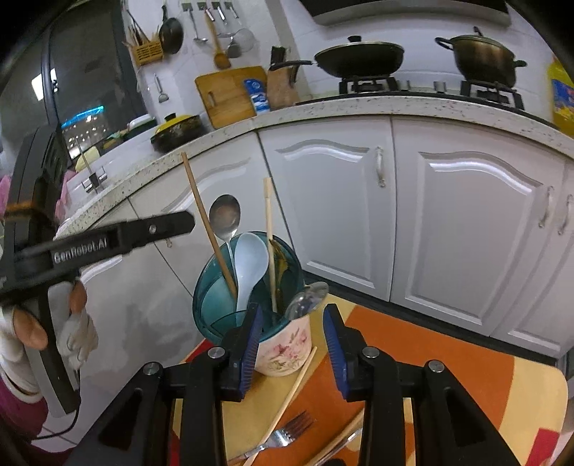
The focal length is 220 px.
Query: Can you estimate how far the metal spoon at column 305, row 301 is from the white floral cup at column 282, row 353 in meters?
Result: 0.074 m
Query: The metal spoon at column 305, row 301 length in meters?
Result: 0.043 m
